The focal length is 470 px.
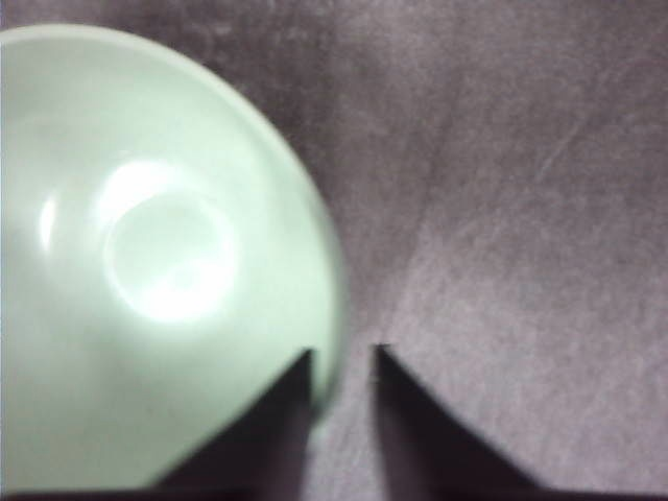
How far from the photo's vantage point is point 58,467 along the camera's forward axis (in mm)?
139

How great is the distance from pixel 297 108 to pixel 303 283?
0.202 ft

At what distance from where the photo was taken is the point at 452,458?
7.4 cm

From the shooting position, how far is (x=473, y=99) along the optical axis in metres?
0.15

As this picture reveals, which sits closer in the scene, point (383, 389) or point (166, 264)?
point (383, 389)

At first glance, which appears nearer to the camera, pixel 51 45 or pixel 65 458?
pixel 51 45

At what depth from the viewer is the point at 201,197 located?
15.5 centimetres

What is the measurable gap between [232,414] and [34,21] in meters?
0.15

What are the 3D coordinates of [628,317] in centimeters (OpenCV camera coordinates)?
(9.4, 2.3, 15.6)

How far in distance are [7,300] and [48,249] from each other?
0.02 metres

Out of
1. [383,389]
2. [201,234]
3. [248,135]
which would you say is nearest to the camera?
[383,389]

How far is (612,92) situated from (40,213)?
0.603 ft

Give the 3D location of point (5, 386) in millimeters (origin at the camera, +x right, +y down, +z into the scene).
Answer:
(-102, 42, 143)

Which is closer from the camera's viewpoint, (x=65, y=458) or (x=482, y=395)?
(x=65, y=458)

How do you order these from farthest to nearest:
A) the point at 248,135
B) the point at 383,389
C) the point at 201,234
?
the point at 201,234
the point at 248,135
the point at 383,389

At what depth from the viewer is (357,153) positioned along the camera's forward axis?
0.525 ft

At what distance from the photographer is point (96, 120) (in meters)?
0.14

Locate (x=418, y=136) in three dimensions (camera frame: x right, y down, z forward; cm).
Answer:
(2.5, -3.8, 15.7)

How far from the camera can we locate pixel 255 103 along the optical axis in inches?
6.39

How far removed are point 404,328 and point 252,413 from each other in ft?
0.29

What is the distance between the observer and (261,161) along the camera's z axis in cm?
14.0

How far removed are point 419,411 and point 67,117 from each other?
12.3cm

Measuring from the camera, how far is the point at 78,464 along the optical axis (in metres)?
0.14
